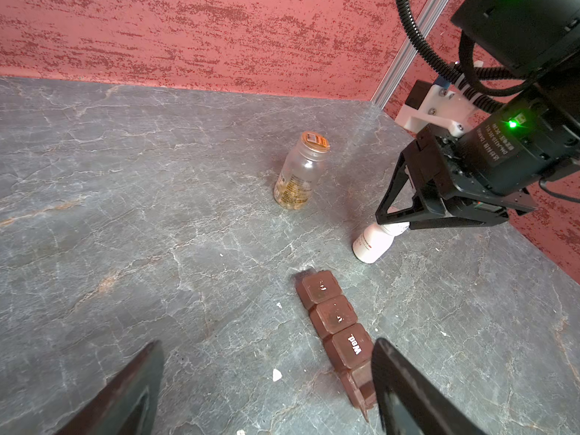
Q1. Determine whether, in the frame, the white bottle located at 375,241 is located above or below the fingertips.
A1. Above

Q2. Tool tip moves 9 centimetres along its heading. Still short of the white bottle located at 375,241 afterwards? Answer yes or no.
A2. Yes

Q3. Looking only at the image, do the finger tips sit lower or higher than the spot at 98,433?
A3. Higher

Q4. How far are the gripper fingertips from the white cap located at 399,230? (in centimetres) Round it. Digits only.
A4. 24

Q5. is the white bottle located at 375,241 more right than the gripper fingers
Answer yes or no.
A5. Yes

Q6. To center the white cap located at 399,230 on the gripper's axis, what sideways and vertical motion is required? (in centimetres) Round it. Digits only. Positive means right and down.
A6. [15, 6]

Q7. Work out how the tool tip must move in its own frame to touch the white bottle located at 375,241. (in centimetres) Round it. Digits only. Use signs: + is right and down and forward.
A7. [14, 8, 20]

